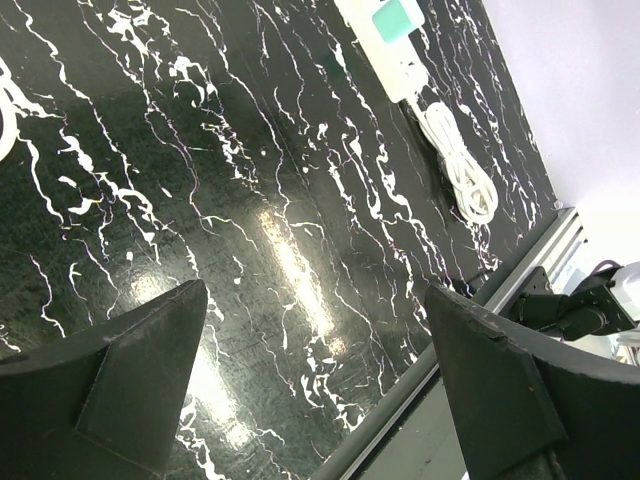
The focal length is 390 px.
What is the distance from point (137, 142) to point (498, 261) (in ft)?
1.68

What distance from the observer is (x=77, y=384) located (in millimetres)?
70

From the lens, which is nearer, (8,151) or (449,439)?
(8,151)

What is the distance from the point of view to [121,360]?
86 mm

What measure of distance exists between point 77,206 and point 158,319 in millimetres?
226

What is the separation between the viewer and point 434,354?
484 millimetres

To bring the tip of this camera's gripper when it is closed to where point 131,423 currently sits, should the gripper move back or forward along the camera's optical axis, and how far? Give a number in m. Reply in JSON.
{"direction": "back", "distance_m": 0.058}

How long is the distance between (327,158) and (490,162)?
32.3 cm

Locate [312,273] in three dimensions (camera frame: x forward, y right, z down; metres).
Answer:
(0.392, -0.009, 0.030)

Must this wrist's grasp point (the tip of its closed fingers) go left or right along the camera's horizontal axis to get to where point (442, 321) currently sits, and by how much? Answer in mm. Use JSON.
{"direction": "right", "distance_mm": 43}

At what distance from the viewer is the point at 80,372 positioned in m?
0.07

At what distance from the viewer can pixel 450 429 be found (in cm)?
47.6

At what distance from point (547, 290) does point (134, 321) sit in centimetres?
68.9

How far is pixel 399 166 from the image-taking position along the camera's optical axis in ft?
1.60

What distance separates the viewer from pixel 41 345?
25.9cm

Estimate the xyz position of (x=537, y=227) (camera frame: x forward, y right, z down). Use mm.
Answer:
(676, 377, -28)

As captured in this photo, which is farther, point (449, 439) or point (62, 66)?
point (449, 439)

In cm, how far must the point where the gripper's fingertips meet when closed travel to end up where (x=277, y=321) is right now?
22.4

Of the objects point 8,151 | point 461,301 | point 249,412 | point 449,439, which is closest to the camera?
point 461,301

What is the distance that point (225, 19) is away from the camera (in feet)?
1.22

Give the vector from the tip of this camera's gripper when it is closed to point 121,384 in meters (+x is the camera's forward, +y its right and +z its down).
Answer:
(-0.063, -0.043, 0.012)

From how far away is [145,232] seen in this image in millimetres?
306

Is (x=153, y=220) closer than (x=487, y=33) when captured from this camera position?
Yes

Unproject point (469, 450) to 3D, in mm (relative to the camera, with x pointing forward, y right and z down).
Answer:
(108, 41, 58)

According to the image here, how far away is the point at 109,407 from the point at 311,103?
38.7 centimetres

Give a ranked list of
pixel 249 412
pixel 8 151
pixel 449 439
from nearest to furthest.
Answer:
pixel 8 151 < pixel 249 412 < pixel 449 439

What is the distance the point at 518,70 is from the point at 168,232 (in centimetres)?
68.4
